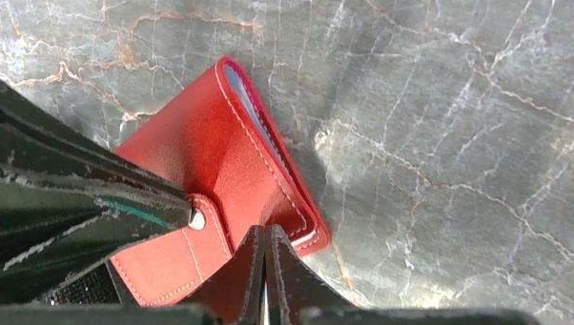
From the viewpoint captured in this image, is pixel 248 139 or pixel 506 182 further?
pixel 248 139

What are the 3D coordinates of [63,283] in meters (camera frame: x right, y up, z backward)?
(-0.074, -0.040, -0.130)

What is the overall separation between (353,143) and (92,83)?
134 mm

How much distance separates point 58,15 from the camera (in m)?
0.200

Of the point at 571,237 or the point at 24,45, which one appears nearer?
the point at 571,237

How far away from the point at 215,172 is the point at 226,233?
0.081 ft

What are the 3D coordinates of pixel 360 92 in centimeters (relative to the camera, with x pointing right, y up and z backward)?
(2.5, 2.3, -14.1)

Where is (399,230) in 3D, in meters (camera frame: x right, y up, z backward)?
(0.039, -0.024, -0.145)

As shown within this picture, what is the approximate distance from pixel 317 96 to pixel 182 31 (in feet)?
0.211

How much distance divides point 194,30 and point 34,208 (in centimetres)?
9.2

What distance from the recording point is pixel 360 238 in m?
0.152

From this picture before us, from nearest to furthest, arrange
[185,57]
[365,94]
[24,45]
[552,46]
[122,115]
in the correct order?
[552,46] → [365,94] → [185,57] → [122,115] → [24,45]

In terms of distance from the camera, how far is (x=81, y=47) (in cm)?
19.7

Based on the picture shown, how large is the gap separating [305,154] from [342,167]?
0.015 metres

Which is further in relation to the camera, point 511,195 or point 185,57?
point 185,57

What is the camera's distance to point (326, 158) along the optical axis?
15.2 cm

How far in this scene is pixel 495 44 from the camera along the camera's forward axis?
0.121 m

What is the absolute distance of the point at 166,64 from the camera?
176 millimetres

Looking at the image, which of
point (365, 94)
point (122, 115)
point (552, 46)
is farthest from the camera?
point (122, 115)

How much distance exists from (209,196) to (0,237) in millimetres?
70

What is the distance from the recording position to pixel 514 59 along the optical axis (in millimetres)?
120

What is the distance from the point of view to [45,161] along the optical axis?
0.102m

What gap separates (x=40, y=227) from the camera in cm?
11.8
